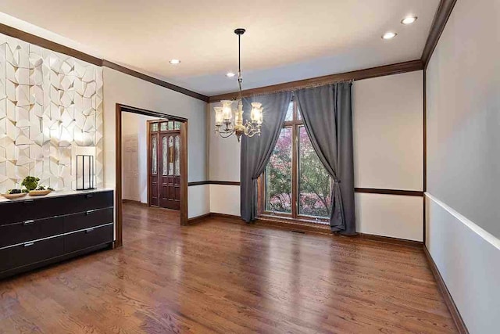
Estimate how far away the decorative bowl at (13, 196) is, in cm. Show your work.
Endpoints: (0, 195), (27, 194)
True size ~ 31.1 cm
Apparent size = sqrt((27 - 0)**2 + (195 - 194)**2) = 27 px
Focal length ~ 260 px
Depth = focal length * true size / apparent size = 260 * 31.1 / 27 = 299.5 cm
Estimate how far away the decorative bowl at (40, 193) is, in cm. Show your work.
Endpoints: (28, 192), (52, 191)
True size ~ 29.4 cm
Apparent size = sqrt((52 - 28)**2 + (192 - 191)**2) = 24 px
Depth = focal length * true size / apparent size = 260 * 29.4 / 24 = 318.5 cm
